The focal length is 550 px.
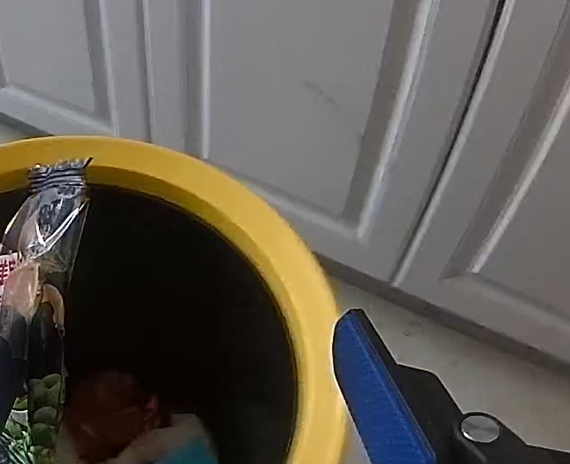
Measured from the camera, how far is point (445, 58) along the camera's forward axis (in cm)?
49.9

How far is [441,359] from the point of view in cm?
79.4

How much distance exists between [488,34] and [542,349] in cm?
47.3

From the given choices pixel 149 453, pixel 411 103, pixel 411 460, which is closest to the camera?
pixel 411 460

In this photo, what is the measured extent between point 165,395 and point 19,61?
639 millimetres

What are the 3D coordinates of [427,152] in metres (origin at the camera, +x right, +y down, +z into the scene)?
(0.160, -0.084, 0.587)

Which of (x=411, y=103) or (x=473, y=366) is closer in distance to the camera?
(x=411, y=103)

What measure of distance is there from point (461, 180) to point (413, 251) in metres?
0.141

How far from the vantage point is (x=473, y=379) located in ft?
2.545

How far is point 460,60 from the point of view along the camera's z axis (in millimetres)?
492

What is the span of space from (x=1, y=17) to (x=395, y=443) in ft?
2.846

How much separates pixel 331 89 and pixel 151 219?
345mm

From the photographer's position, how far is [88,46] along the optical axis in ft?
2.269

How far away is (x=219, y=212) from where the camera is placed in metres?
0.278

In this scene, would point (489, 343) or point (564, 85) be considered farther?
point (489, 343)

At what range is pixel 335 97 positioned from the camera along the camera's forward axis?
23.17 inches

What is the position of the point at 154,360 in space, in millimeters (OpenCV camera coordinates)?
(-95, 98, 393)

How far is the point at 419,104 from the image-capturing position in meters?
0.549

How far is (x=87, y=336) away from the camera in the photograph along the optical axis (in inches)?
15.33

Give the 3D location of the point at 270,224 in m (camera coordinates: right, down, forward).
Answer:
(-0.007, -0.004, 0.269)

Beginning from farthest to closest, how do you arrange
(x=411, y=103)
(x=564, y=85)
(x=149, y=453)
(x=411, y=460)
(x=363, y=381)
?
(x=411, y=103) > (x=564, y=85) > (x=149, y=453) > (x=363, y=381) > (x=411, y=460)

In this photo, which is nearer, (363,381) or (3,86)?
(363,381)

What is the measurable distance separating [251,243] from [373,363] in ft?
0.570
